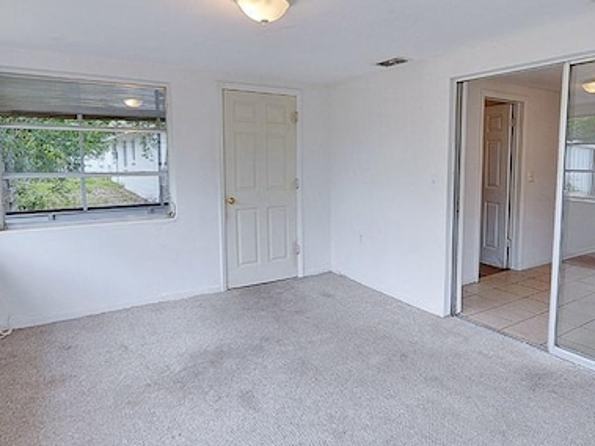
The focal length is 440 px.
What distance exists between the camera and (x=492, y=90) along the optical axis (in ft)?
14.6

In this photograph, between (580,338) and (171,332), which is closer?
(580,338)

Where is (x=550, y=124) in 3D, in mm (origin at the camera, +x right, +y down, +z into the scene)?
(3127, -1212, 5009)

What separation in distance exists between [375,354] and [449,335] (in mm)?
695

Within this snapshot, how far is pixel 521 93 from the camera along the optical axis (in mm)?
4679

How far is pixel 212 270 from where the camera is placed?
4.62 metres

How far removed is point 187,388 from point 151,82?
2.72 meters

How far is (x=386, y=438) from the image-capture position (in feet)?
7.25

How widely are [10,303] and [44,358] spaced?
85 centimetres

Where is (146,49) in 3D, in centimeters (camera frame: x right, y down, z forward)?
(-118, -139, 357)

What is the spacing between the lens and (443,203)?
3.64 meters

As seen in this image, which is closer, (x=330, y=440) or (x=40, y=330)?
(x=330, y=440)

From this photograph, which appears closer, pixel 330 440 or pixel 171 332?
pixel 330 440

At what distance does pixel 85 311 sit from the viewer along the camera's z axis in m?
4.11

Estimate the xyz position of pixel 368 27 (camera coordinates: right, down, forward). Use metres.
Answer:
(0.47, -1.29, 2.77)

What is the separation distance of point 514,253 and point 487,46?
2887mm

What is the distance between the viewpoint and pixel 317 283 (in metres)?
4.85

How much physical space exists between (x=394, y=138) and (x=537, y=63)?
4.99 feet

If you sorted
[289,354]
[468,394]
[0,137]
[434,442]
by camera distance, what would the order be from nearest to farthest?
[434,442]
[468,394]
[289,354]
[0,137]

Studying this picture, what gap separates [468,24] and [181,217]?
3068 millimetres

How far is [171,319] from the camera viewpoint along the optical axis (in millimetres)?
3952

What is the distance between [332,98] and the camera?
4.98m

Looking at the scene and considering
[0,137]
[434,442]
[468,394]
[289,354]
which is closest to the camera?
[434,442]
